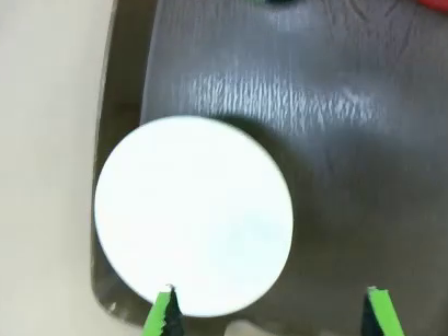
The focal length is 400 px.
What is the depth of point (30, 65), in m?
0.256
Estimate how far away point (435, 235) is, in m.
0.250
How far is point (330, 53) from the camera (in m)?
0.227
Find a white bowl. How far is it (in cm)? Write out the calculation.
Location: (194, 215)
Opposite edges: (97, 181), (289, 248)
Apparent size = √((289 − 97)² + (248 − 181)²) = 203 px
Actual size ≈ 11.3 cm
Depth = focal length × actual size / apparent size = 400 × 11.3 / 203 = 22.3 cm
